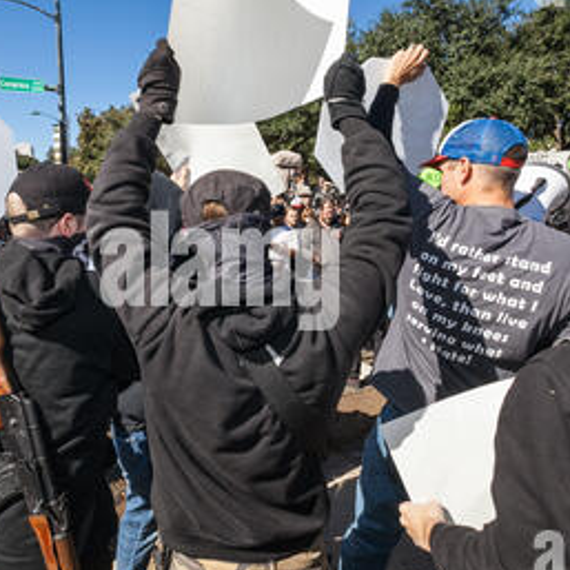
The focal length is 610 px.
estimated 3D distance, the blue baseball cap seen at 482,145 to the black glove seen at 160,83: 2.8 ft.
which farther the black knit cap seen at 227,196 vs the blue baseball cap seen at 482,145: The blue baseball cap.
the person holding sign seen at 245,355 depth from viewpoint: 3.9 ft.
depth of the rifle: 4.9 ft.
